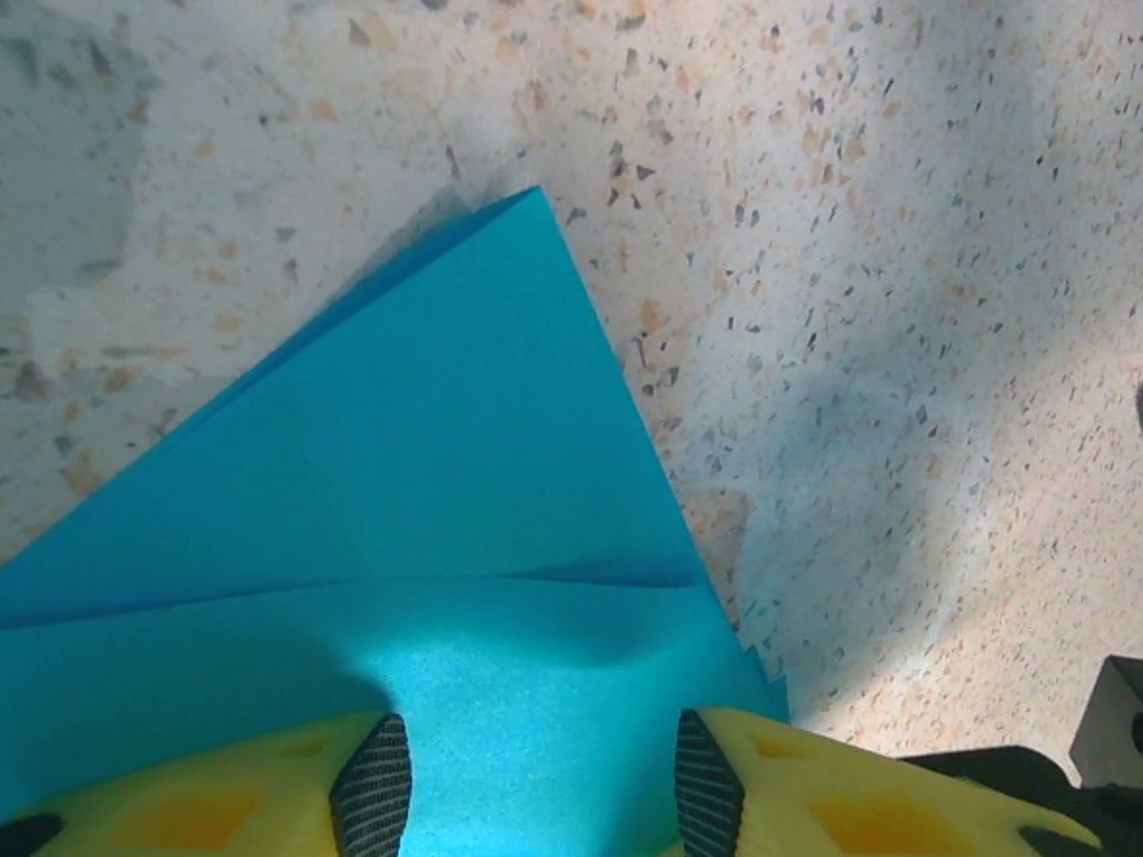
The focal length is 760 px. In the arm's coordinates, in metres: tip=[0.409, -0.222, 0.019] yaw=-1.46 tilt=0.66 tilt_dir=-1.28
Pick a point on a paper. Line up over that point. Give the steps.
Paper: at (418, 521)
Going straight down, the gripper lands at: (503, 711)
Gap right in the image ≈ -0.010 m
Gap up in the image ≈ 0.029 m
Image right, in the arm's axes = (cos(yaw), sin(yaw)) = (cos(-1.46), sin(-1.46)) = (0.111, -0.994)
Image up, in the arm's axes = (-sin(yaw), cos(yaw)) = (0.994, 0.111)
Move = gap right × image right + gap up × image up = -0.010 × (0.111, -0.994) + 0.029 × (0.994, 0.111) = (0.028, 0.013) m
Goal = tip + move = (0.409, -0.222) + (0.028, 0.013) = (0.437, -0.209) m
Length of the move = √(0.028² + 0.013²) = 0.031 m
Lined up already (within 0.02 m)? 0.031 ≥ 0.02, so no
